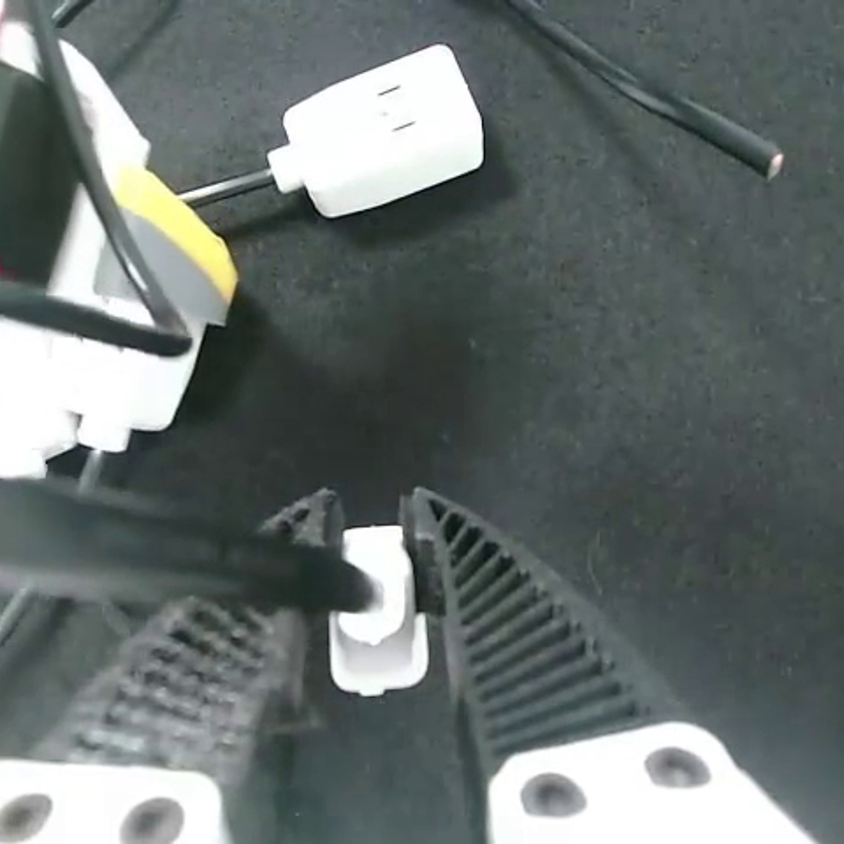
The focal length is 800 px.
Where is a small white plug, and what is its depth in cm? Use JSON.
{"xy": [394, 130], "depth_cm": 20.7}
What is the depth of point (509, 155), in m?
0.22
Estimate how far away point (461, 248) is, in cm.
21.8
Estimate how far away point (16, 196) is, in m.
0.14
